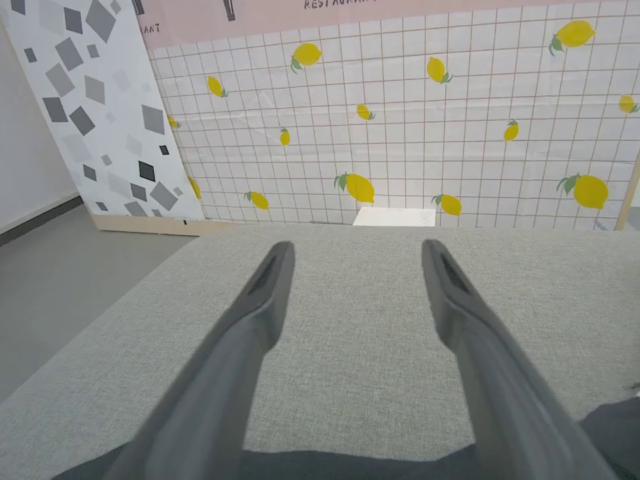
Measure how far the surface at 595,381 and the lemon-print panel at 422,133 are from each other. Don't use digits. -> Twenty-nine inches.
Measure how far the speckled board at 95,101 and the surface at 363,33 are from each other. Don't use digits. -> Thirty-six inches.
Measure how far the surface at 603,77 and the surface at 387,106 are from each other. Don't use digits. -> Nineteen inches.
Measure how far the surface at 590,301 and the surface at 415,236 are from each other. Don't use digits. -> Eight inches.
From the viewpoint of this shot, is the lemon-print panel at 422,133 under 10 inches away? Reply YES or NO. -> NO.
